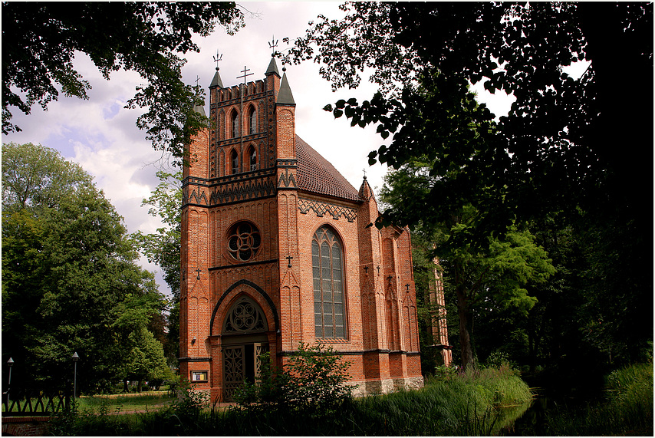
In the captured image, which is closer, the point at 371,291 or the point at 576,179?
the point at 576,179

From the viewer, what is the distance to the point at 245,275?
20469 millimetres

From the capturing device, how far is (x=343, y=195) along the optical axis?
22.6m

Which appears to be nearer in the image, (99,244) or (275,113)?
(275,113)

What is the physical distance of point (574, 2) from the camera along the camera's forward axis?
8062 millimetres

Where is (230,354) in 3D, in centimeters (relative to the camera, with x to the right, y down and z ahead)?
(-403, 565, 1981)

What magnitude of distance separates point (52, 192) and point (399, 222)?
30.0m

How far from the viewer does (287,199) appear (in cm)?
2022

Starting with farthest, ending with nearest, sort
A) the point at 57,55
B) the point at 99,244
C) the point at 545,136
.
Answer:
the point at 99,244 > the point at 57,55 > the point at 545,136

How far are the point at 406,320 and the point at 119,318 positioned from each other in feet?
49.4

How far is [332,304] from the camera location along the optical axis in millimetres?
20953

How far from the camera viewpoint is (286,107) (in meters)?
21.9

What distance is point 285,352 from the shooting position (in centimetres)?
1842

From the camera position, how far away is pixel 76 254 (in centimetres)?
2623

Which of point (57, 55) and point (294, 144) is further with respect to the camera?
point (294, 144)

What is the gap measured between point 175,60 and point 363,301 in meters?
13.9

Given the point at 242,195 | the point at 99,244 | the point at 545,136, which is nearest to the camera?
the point at 545,136

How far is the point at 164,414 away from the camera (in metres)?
9.78

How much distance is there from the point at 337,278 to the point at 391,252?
3.56 m

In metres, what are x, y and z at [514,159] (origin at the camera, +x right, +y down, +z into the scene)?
(3.33, -1.05, 8.48)

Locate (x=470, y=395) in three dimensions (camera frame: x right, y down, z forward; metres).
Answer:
(4.55, 5.61, 15.16)

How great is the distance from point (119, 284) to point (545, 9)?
82.3ft

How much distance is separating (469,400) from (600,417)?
4839mm
